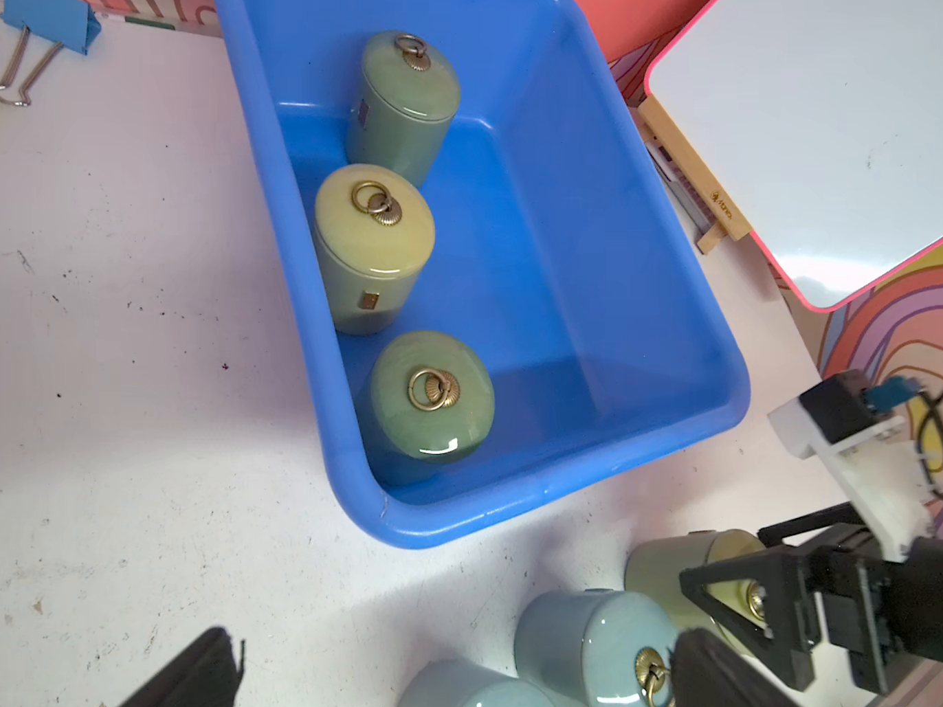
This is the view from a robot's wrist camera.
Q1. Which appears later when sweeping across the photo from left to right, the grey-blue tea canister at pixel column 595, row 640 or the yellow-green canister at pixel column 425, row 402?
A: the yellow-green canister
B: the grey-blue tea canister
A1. B

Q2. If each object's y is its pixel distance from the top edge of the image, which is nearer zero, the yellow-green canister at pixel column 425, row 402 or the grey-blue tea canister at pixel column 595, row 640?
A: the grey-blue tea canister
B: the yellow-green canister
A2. B

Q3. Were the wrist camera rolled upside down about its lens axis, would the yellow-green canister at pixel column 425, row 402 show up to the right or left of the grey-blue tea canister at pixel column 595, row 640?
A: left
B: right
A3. B

